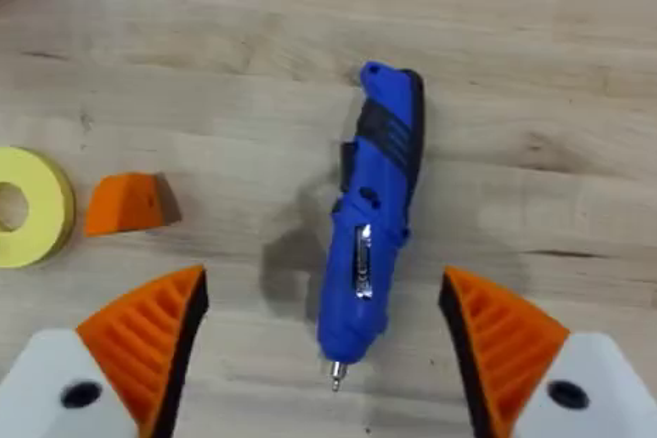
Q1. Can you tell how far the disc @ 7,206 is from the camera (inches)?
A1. ~15.4 inches

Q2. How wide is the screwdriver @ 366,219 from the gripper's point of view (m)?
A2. ~0.055 meters

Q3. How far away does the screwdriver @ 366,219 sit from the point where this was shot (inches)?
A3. ~13.7 inches

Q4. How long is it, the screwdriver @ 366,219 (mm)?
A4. ~224 millimeters

